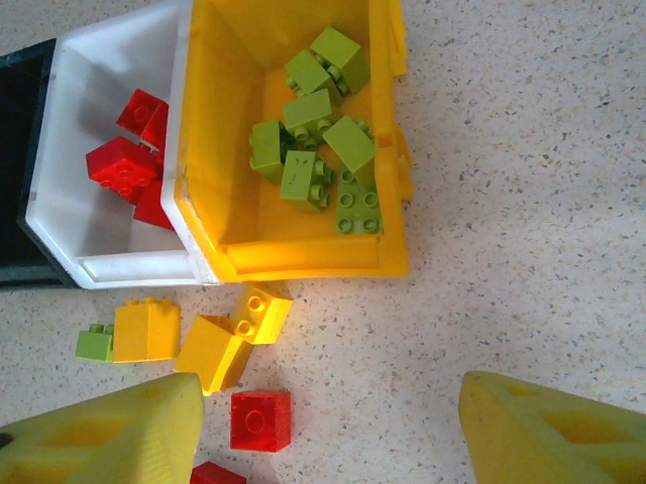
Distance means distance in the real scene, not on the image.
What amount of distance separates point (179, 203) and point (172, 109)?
60mm

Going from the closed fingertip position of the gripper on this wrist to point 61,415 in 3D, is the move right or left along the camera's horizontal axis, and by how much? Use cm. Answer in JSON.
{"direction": "left", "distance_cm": 4.8}

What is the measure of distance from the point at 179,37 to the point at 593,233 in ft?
0.877

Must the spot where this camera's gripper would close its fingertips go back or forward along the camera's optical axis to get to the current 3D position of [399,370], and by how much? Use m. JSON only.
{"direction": "forward", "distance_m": 0.141}

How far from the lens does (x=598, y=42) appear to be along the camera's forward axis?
0.232 metres

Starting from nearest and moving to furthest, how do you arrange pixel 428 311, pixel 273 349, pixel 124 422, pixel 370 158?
pixel 124 422
pixel 370 158
pixel 428 311
pixel 273 349

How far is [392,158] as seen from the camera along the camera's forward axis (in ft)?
0.587

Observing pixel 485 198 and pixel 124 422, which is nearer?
pixel 124 422

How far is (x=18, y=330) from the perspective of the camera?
35.2 centimetres

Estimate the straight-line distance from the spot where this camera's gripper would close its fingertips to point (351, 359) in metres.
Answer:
0.157

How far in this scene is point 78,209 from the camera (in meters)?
0.282

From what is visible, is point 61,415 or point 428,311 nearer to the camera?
point 61,415

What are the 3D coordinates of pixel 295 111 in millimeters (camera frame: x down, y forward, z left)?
(-86, 253, 19)

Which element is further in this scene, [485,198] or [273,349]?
[273,349]

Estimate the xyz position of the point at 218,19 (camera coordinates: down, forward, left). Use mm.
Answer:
(-144, 248, 67)

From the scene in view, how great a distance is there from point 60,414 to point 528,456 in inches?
3.16

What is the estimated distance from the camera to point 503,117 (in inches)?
9.54

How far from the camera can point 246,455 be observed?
0.838ft

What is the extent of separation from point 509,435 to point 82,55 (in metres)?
0.352

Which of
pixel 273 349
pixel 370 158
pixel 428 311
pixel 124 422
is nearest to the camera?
pixel 124 422

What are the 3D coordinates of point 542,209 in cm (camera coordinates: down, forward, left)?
(-2.1, 22.4, -12.5)

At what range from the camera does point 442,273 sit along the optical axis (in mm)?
237

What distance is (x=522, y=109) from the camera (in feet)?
0.785

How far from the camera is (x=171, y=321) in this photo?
0.934 feet

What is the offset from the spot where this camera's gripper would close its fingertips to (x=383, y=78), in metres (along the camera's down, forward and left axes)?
(-0.115, 0.096, -0.027)

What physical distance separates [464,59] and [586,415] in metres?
0.247

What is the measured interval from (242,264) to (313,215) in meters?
0.061
